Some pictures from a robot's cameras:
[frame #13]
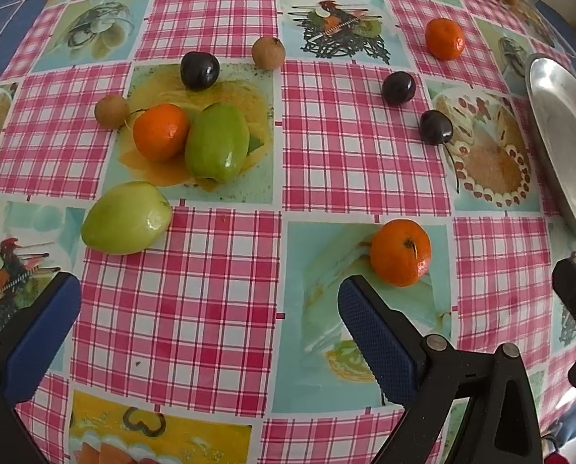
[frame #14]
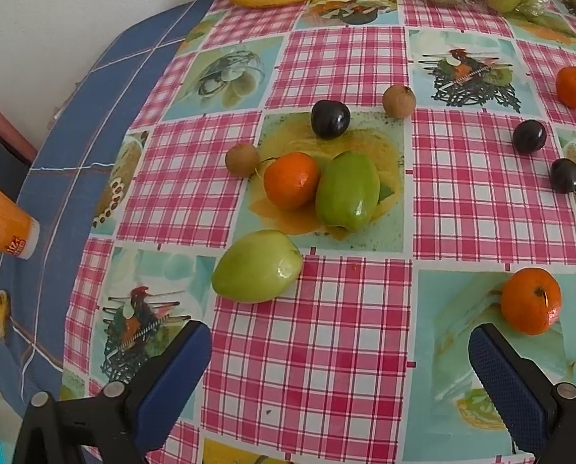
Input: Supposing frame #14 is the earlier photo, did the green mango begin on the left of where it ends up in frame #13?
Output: No.
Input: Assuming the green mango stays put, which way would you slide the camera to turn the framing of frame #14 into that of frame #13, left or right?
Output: Right.
